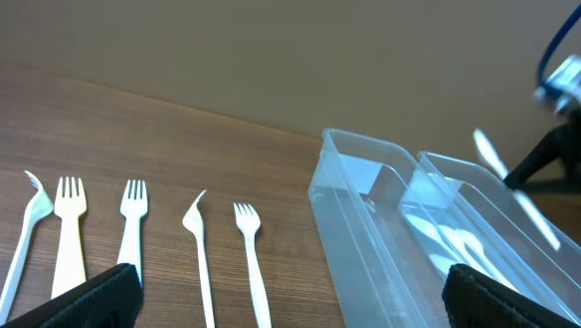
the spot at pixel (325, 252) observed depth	37 cm
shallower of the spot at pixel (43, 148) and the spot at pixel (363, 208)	The spot at pixel (363, 208)
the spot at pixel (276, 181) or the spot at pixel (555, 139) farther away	The spot at pixel (276, 181)
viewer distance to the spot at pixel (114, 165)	39 cm
